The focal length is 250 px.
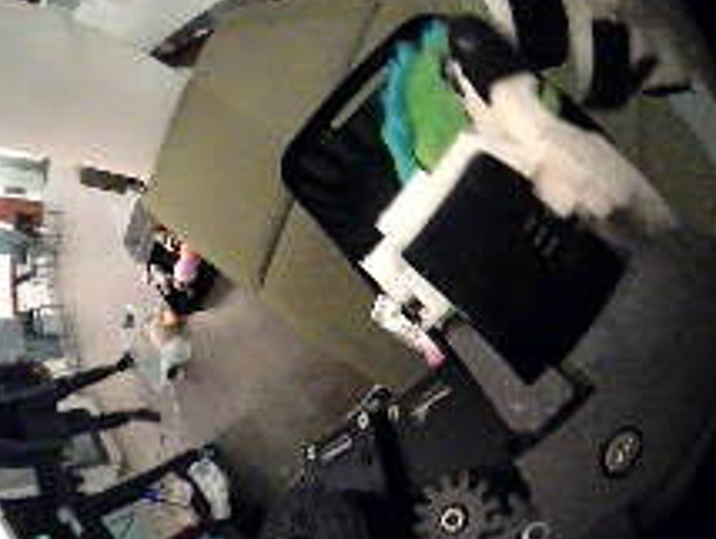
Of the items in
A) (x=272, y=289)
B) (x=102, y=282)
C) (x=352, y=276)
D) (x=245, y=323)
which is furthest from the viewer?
(x=102, y=282)

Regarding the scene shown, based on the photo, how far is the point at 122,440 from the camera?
174.3 cm

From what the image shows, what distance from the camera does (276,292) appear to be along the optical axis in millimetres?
478

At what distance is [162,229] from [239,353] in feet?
2.441

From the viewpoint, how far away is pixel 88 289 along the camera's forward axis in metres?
1.861

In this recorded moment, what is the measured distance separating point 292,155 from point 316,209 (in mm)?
80

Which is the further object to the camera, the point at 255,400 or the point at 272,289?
the point at 255,400

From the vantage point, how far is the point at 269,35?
0.453m

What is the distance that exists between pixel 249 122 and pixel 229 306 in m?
0.889

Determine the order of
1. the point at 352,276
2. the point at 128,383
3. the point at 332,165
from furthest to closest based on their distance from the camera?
the point at 128,383
the point at 352,276
the point at 332,165

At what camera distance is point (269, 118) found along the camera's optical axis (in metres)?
0.460

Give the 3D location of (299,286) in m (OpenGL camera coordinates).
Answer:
(-0.107, -0.032, -0.462)

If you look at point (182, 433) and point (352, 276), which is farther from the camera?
point (182, 433)

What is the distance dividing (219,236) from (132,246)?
118.7 cm

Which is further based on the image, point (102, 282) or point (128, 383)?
point (102, 282)

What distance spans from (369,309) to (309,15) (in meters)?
0.681

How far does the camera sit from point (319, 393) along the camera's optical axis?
98.2cm

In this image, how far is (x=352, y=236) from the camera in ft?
1.062

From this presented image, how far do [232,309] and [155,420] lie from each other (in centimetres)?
135.3

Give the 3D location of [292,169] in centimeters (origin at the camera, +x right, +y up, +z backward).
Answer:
(-8.2, 13.3, -30.9)

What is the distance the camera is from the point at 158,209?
0.596 meters

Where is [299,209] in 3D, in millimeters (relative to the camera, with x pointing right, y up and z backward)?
(-107, 113, -456)

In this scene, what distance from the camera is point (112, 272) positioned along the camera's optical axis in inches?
63.28
